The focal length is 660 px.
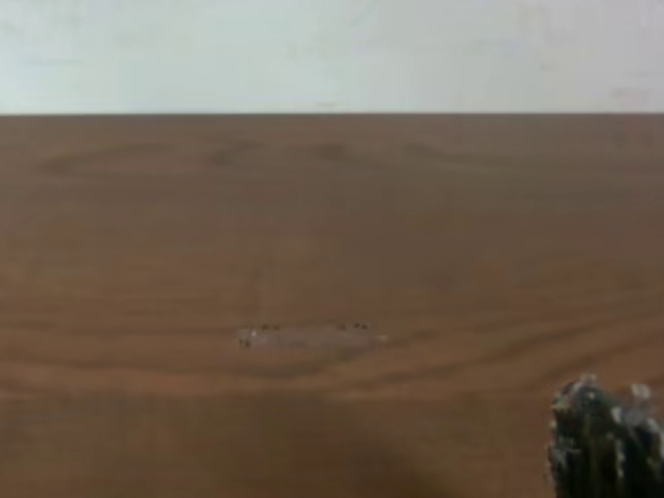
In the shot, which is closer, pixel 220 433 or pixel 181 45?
pixel 220 433

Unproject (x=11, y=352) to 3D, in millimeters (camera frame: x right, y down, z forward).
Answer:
(-167, 55, 324)

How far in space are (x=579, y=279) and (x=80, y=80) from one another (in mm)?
432

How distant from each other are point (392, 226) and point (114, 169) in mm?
217

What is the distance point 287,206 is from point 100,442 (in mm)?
235

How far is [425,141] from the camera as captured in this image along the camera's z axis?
59.2 centimetres

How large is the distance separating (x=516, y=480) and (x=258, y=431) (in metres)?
0.112

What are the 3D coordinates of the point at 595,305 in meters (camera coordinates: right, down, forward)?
(0.150, 0.032, 0.418)

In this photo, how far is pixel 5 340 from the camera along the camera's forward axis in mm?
330

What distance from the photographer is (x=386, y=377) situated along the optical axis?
347 mm

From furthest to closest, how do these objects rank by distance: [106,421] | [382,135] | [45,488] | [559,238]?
1. [382,135]
2. [559,238]
3. [106,421]
4. [45,488]

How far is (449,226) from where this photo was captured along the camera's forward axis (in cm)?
47.4

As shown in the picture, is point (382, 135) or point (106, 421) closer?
point (106, 421)

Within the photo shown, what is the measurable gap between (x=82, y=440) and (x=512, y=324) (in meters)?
0.241

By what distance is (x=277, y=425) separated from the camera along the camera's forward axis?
1.018 ft

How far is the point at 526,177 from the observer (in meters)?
0.548

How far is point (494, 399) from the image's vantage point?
1.127 feet

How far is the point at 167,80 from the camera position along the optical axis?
1.897ft

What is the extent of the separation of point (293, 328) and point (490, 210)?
200mm

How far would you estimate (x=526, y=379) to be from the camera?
1.173 feet

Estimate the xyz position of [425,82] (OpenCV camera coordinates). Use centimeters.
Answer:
(8.2, -15.1, 61.7)

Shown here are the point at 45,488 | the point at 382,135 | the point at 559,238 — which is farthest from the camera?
the point at 382,135

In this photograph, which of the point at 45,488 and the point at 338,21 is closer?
the point at 45,488
